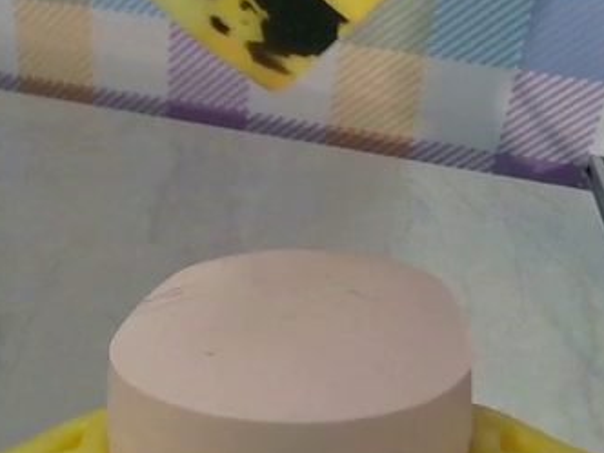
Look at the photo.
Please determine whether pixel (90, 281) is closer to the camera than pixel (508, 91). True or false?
true
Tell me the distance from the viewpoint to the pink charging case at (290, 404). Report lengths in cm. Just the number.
6.3
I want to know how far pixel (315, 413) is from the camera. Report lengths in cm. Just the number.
6.2
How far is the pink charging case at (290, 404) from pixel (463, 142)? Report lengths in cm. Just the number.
69.7
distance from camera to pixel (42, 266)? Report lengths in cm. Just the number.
47.2
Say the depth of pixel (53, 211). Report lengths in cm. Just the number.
52.8
